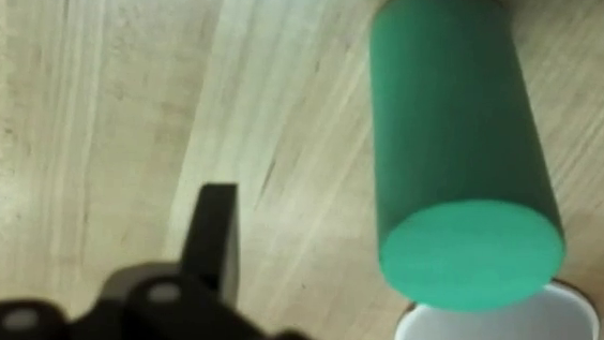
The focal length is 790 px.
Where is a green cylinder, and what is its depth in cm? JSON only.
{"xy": [469, 231], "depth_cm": 15.1}
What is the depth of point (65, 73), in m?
0.240
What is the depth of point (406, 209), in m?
0.152
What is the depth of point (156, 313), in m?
0.108
